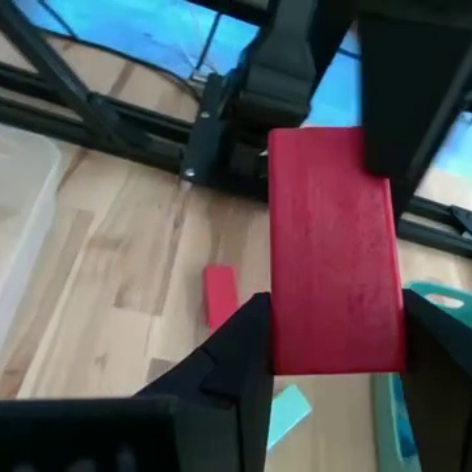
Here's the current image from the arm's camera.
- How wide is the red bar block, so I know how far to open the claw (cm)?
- Approximately 2.9 cm.
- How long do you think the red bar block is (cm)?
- My estimate is 5.9 cm.
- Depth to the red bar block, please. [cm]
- 9.8 cm from the camera.
